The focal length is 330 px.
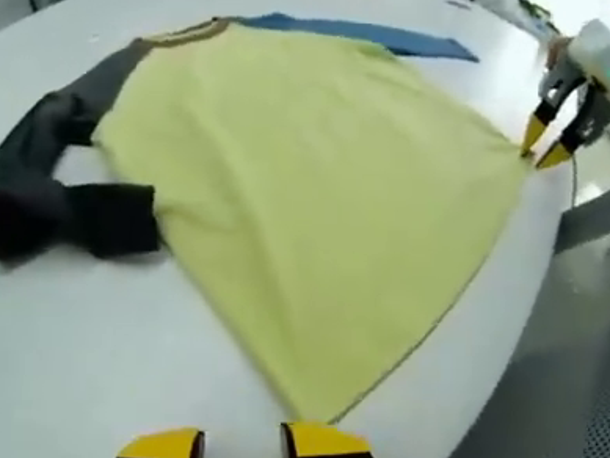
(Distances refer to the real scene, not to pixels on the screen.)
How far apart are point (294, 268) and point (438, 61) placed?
446mm

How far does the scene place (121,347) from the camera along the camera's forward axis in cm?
14.1

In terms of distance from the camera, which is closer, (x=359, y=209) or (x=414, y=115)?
(x=359, y=209)

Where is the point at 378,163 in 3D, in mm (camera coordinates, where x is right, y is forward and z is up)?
(56, 246, 50)

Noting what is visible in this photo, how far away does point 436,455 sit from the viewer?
0.14 metres

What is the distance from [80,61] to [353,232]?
1.304 ft

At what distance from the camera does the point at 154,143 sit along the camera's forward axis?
0.726 feet

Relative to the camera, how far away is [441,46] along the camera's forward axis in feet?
1.66

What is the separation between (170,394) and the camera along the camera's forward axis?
13.3cm

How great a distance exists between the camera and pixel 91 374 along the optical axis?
0.423 ft

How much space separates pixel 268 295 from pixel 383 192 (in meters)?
0.11

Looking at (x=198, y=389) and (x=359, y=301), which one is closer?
(x=198, y=389)

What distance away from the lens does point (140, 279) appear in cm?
16.5

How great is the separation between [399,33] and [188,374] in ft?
1.92

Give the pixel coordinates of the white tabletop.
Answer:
[2, 369]

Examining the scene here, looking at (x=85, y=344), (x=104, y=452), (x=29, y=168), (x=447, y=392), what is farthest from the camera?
(x=29, y=168)

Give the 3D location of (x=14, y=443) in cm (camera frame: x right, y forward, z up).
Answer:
(-14.4, 9.3, -10.6)

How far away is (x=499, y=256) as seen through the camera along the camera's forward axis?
22.4 centimetres
